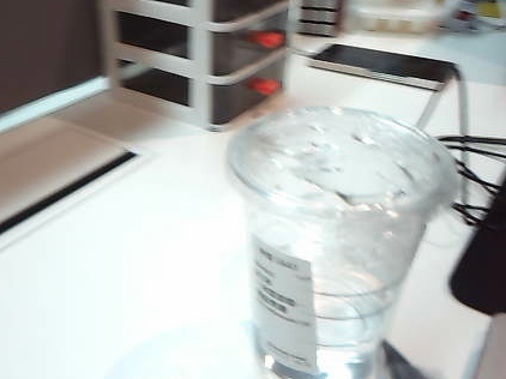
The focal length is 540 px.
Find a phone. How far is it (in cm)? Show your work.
Pixel: (420, 72)
Endpoints: (318, 54), (450, 78)
Size in the image = √((450 − 318)² + (78 − 54)²) = 134 px
Real size ≈ 15.9 cm
Distance from the camera = focal length × real size ÷ size in the image = 540 × 15.9 ÷ 134 = 64.1 cm
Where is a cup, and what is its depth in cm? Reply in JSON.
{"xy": [342, 186], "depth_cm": 20.7}
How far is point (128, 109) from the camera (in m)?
0.572
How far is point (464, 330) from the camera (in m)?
0.304
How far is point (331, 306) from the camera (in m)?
0.227
